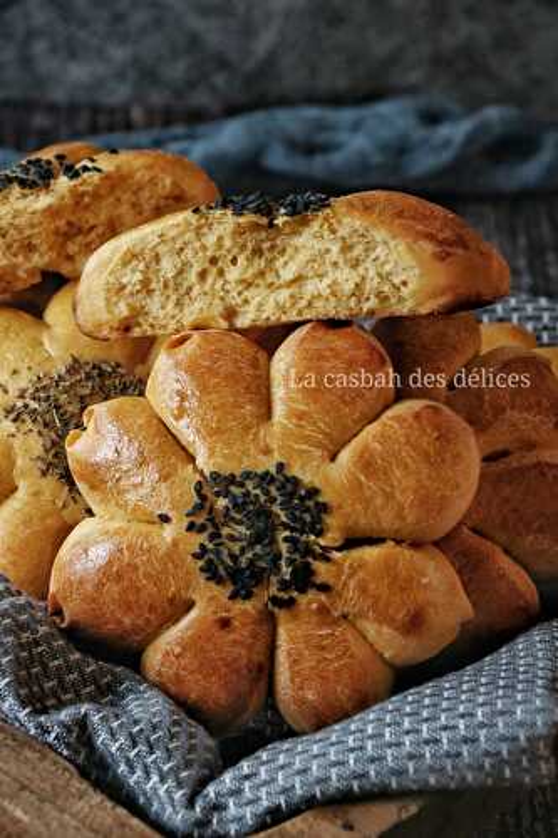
### I want to know how far the flower-shaped pull-apart bread at x=267, y=525 is from the camera. (in cm) Round it. Leave out the unit.
51

### Camera distance of the light brown bun at x=289, y=268 in cm? Round it. Leave out the unit.
54

### I'd like the distance from the camera to the sesame seed cluster at x=258, y=533. (in cm) Round it. Leave out the unit.
51

### Tell me how far into the scene the point at x=262, y=686 sits, measured from the camera. (in cm) Round it. Leave out the unit.
51

